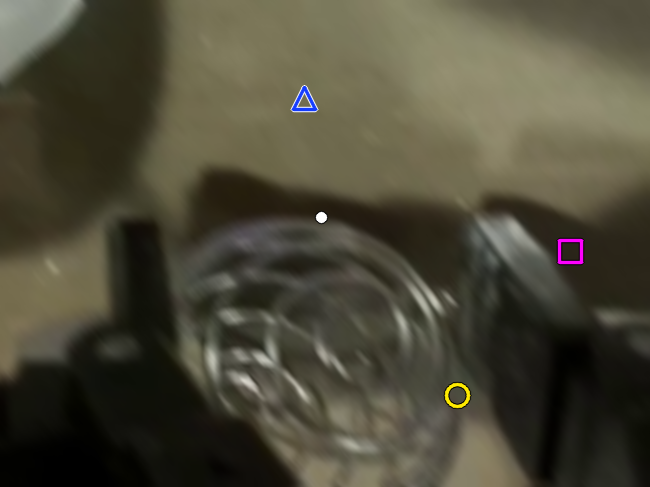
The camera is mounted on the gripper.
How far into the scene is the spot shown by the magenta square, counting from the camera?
around 18.8 cm
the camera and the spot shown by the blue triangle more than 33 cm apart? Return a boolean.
false
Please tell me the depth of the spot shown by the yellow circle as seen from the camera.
around 20.6 cm
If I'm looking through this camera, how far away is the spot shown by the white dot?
around 19.7 cm
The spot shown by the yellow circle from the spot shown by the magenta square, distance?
around 3.5 cm
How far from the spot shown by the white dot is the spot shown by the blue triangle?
around 2.2 cm
